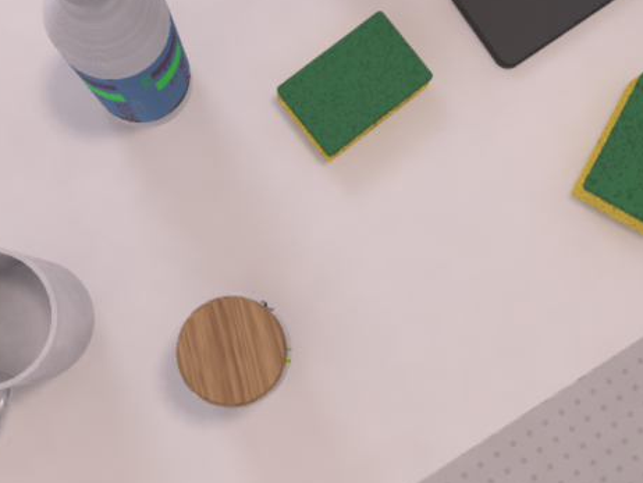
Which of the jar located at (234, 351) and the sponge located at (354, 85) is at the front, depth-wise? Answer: The jar
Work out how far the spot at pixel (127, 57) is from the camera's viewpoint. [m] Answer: 0.448 meters
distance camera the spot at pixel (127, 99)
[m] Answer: 0.509 meters
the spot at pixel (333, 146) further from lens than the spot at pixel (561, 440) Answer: No
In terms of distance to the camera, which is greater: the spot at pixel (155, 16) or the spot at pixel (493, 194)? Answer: The spot at pixel (493, 194)
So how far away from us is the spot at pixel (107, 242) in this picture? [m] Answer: 0.570 meters
